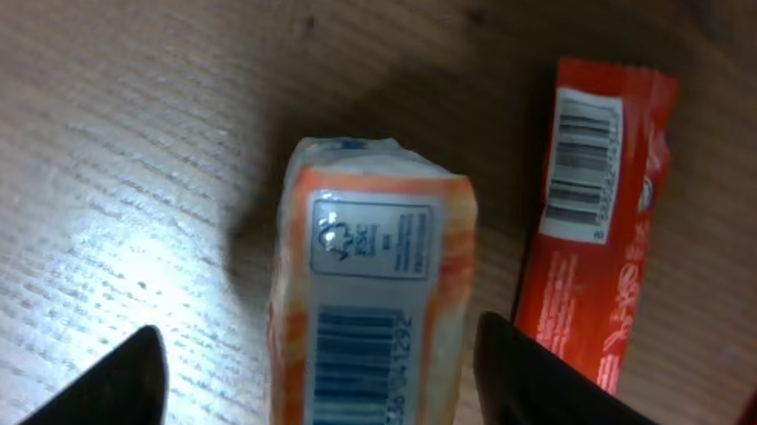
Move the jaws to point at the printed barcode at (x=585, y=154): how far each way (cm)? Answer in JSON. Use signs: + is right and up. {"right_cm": 6.1, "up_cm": 3.1}
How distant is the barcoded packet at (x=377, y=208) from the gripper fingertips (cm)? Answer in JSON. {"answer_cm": 3.9}
